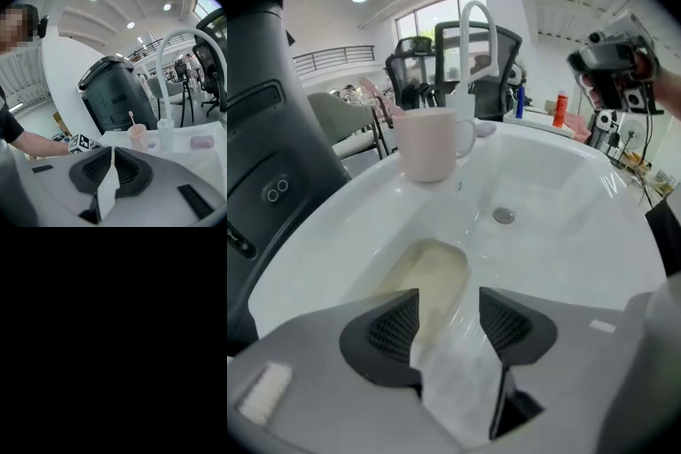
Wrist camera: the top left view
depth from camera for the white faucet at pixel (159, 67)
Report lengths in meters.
0.126m
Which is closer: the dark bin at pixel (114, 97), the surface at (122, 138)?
The surface at (122, 138)
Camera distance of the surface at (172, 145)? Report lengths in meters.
0.185m
